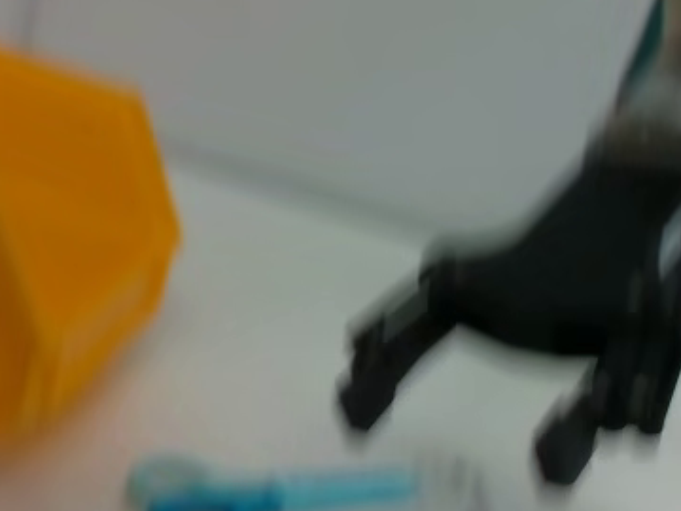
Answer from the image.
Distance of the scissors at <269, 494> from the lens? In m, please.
0.438
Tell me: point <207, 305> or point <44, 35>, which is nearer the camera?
point <207, 305>
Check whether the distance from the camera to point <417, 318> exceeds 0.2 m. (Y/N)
Y
